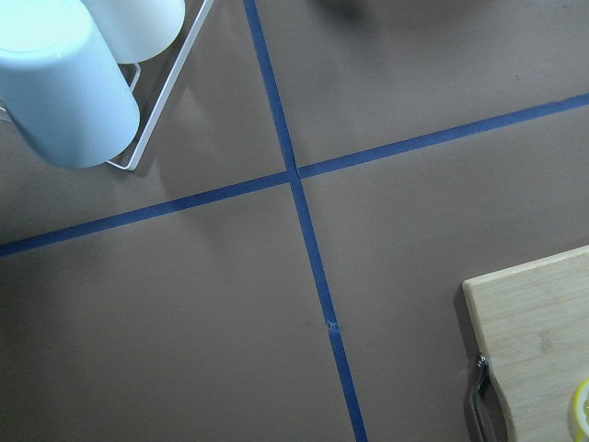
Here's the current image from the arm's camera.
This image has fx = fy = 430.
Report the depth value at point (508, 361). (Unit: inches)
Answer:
13.9in
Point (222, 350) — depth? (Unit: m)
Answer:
0.371m
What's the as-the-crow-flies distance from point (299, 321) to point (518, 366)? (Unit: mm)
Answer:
184mm
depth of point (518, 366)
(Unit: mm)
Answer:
353mm
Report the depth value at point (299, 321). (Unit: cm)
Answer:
37.0cm
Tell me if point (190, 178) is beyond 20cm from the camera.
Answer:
yes
